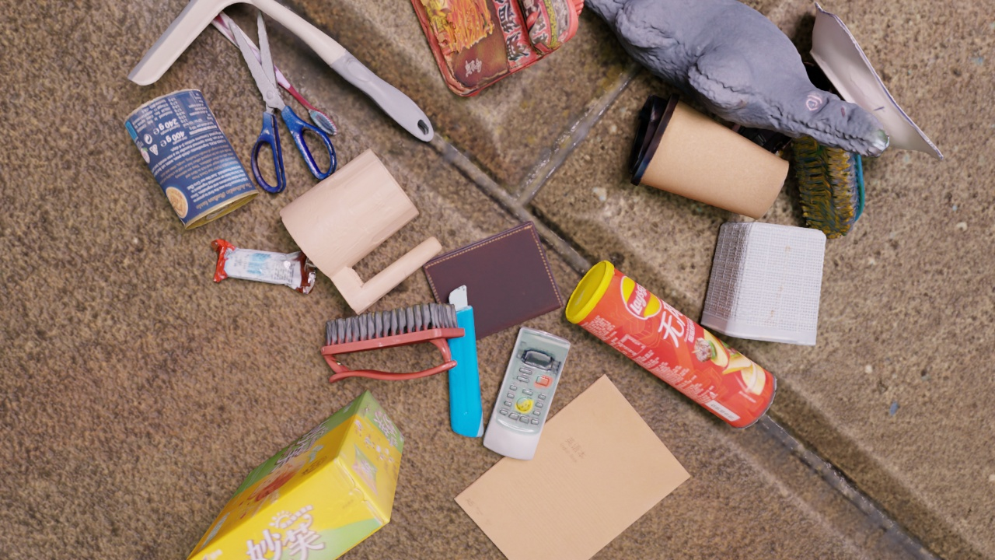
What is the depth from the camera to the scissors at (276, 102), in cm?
68.0
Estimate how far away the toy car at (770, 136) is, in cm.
71.5
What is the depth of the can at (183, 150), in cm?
66.4
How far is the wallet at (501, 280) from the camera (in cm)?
72.9
